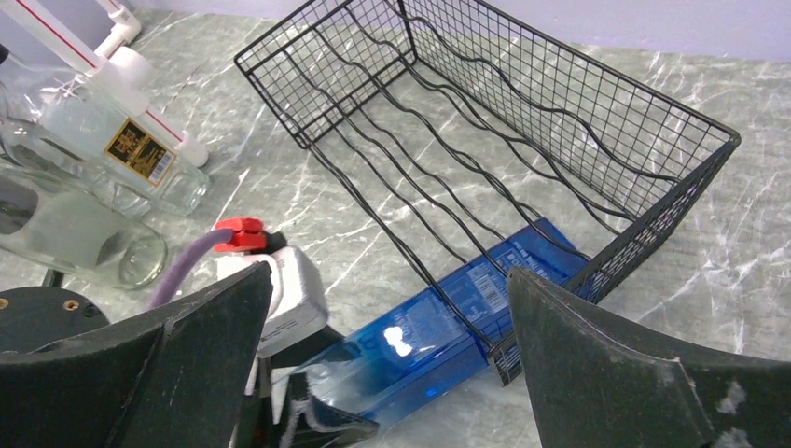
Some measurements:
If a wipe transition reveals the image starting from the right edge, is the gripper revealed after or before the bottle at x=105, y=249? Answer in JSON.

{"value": "before"}

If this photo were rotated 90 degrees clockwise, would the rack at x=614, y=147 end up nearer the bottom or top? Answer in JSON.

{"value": "bottom"}

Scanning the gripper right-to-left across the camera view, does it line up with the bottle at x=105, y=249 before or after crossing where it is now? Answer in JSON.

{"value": "after"}

